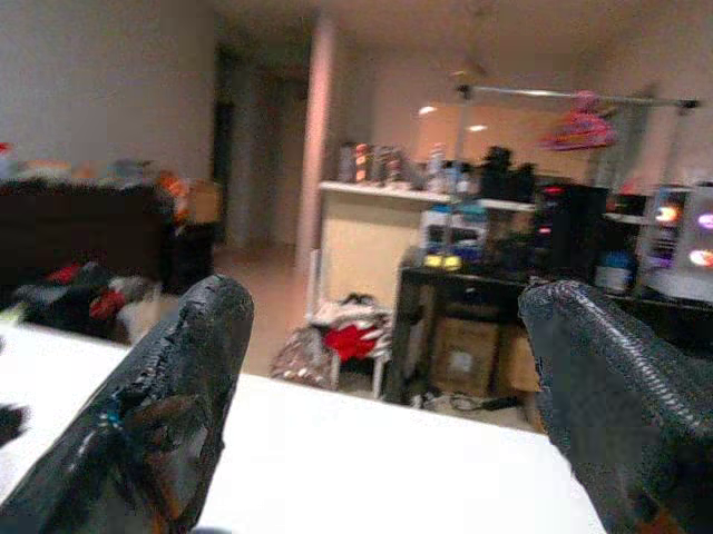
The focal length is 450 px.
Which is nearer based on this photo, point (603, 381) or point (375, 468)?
point (603, 381)

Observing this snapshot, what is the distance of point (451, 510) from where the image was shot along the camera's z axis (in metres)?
0.457

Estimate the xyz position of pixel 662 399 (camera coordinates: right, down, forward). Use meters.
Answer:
(0.041, 0.018, 0.060)

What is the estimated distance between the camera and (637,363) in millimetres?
66

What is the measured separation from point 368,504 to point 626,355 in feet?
1.478

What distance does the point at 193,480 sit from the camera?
6.9 cm

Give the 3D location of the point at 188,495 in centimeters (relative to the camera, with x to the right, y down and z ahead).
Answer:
(-2.5, 3.6, 6.9)

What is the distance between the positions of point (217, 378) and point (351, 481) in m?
0.462

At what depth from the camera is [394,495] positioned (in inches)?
18.56

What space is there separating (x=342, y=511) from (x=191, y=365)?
437mm

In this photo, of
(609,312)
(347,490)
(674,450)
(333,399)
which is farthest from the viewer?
(333,399)

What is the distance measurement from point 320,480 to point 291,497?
41 millimetres

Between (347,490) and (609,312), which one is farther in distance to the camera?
(347,490)

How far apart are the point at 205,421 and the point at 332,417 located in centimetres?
56.9

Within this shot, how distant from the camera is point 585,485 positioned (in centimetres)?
7.8

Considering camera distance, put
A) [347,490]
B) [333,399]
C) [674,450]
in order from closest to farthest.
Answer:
[674,450] < [347,490] < [333,399]

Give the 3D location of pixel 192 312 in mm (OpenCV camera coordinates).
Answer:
(-27, 8, 76)

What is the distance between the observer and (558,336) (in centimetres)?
8.6

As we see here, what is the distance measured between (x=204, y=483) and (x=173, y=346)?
24 mm

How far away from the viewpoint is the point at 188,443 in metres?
0.068

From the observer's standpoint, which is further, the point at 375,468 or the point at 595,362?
the point at 375,468

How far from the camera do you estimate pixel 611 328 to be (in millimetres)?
73

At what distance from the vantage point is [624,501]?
68 mm
